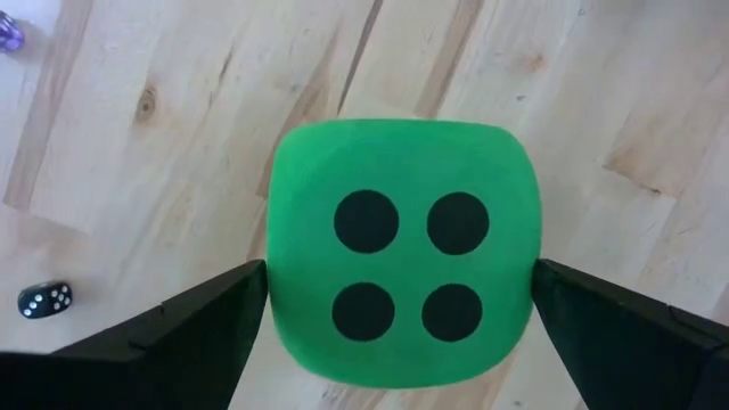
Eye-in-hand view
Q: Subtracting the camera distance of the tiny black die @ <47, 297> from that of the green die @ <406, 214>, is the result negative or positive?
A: Negative.
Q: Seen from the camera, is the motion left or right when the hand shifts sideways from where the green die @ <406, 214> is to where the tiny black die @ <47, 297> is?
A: Left.
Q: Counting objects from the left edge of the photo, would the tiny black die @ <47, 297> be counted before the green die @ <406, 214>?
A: Yes.
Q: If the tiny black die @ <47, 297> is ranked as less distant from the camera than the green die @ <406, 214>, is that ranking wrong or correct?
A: Wrong.
